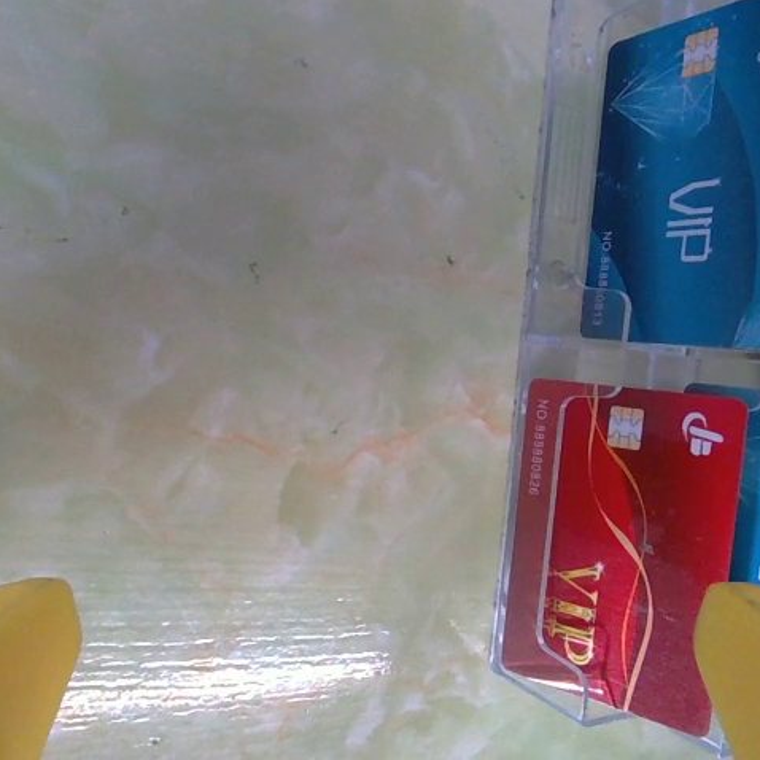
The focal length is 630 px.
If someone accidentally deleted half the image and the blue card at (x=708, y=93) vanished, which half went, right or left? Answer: Right.
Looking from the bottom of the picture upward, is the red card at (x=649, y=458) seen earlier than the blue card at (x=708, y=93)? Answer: Yes.
